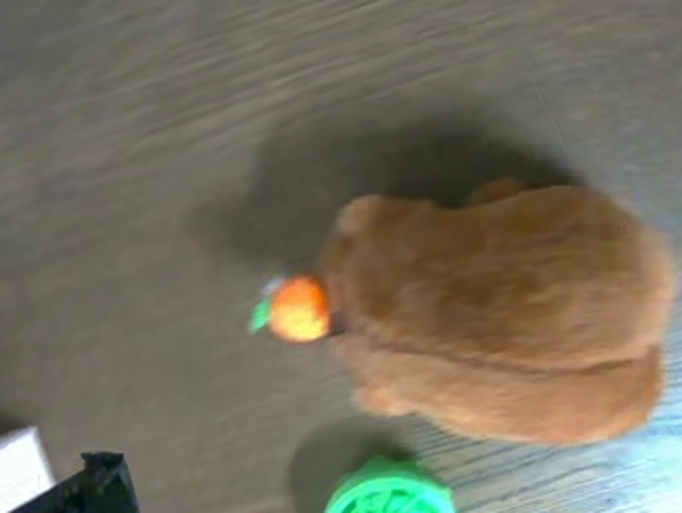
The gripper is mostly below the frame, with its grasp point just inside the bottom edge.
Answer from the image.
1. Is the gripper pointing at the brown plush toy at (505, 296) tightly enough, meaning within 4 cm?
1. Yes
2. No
1. Yes
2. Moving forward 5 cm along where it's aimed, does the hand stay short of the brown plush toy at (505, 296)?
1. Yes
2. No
1. Yes
